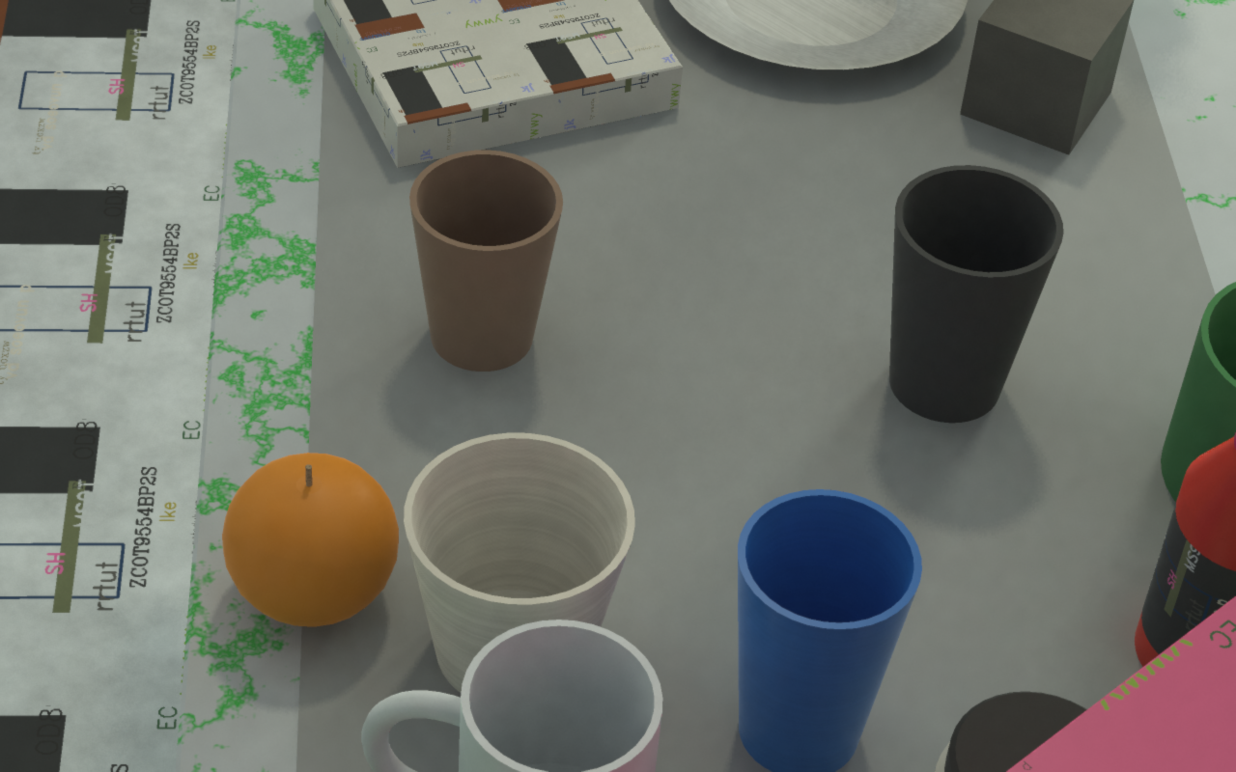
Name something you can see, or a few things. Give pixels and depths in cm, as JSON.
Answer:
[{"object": "block", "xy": [1045, 67], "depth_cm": 127.1}]

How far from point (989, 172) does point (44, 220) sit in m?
1.24

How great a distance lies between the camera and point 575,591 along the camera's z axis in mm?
971

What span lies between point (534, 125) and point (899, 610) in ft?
1.37

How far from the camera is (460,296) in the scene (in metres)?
1.12

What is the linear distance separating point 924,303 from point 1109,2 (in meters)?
0.27

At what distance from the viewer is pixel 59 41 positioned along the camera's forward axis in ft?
7.73

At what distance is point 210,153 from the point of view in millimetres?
2259

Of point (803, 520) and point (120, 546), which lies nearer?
point (803, 520)

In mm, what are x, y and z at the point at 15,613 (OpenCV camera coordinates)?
(-436, 165, 1886)

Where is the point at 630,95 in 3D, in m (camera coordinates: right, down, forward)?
(0.006, -0.144, 1.285)

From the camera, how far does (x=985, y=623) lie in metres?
1.08

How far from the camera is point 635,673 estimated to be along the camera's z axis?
94.7 cm

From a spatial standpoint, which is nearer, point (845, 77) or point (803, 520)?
point (803, 520)

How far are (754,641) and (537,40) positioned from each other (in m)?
0.43

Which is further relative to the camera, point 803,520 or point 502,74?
point 502,74

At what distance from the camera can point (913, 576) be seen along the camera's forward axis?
3.133 feet

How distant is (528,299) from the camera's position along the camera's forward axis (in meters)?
1.14
